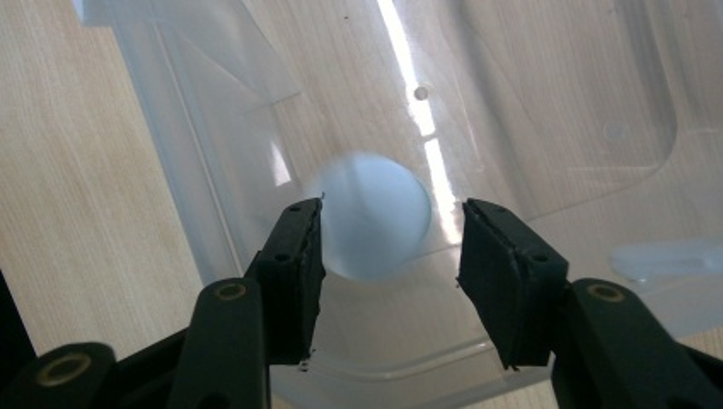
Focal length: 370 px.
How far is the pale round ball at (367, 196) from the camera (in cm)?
17.3
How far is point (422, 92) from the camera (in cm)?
17.2
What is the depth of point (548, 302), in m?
0.07
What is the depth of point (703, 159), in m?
0.17
